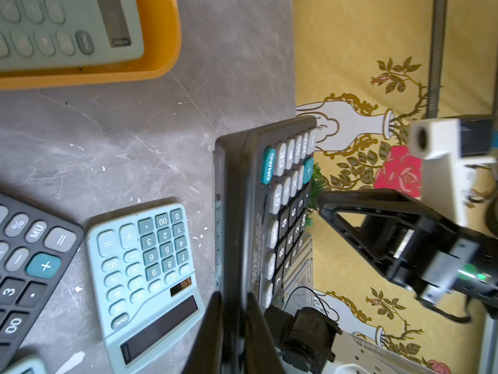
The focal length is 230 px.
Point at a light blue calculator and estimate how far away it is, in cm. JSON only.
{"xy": [150, 303], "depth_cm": 26.0}
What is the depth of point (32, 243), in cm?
18.5
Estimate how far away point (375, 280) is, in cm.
64.1
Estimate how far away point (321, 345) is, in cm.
37.8
